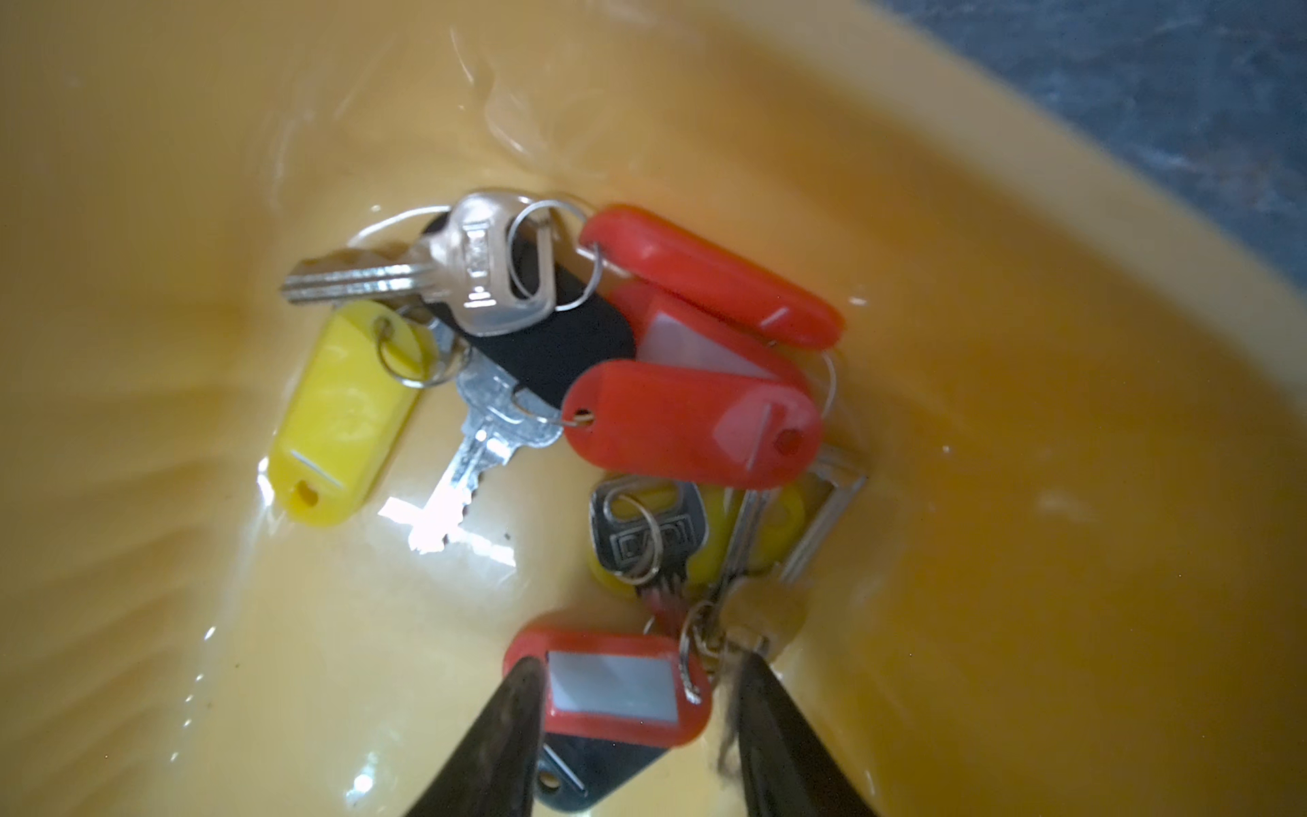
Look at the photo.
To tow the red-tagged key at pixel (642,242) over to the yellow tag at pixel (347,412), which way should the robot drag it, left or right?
left

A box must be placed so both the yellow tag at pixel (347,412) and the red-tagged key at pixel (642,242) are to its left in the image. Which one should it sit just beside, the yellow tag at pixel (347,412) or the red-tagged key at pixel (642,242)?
the red-tagged key

